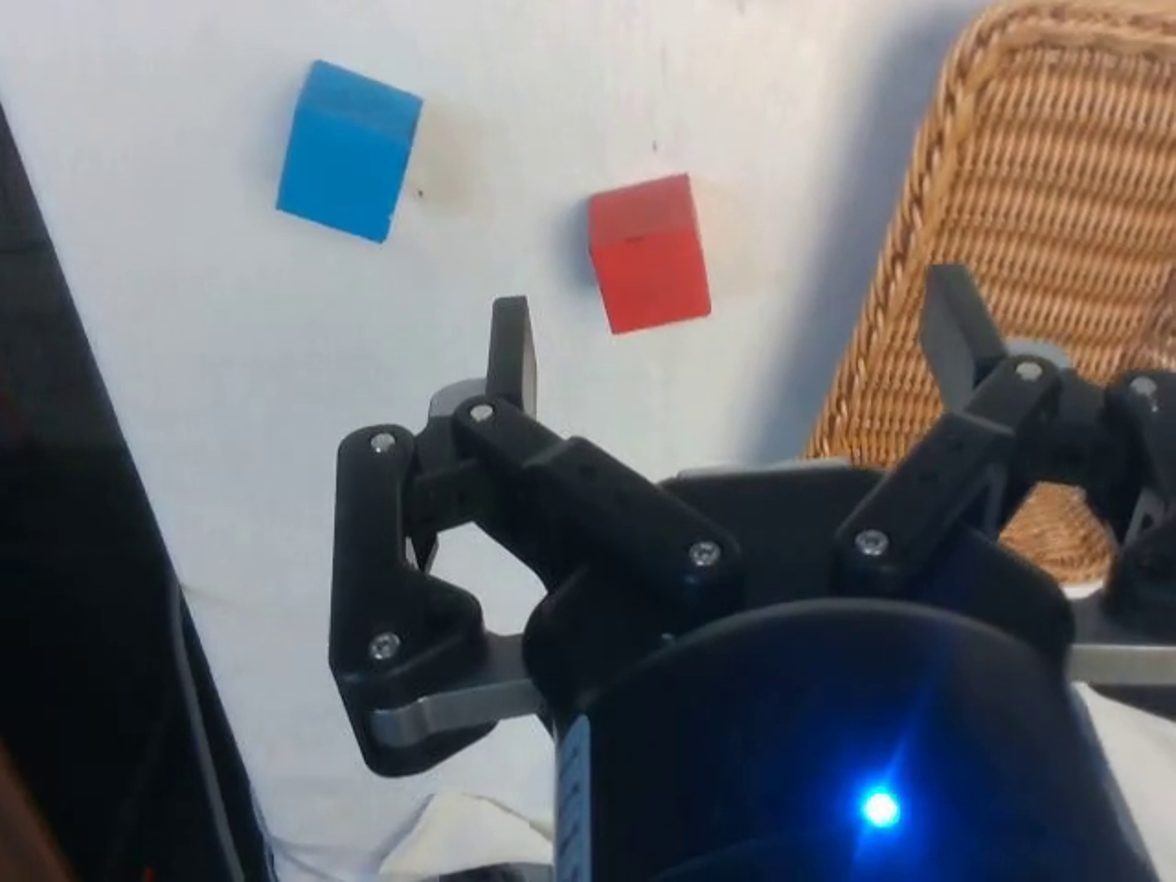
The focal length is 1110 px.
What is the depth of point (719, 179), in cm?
53.1
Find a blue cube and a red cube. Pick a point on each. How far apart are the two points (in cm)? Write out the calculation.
Blue cube: at (353, 129), depth ≈ 46.5 cm
Red cube: at (644, 225), depth ≈ 50.1 cm
Offset in the image plane ≈ 12.6 cm
Depth offset = 50.1 − 46.5 = 3.6 cm
Distance = √(offset in the image plane² + depth offset²) = √(12.6² + 3.6²) = 13.1 cm
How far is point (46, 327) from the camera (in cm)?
150.3
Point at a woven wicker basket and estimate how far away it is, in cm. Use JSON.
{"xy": [1042, 164], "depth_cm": 50.8}
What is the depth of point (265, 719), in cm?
79.6
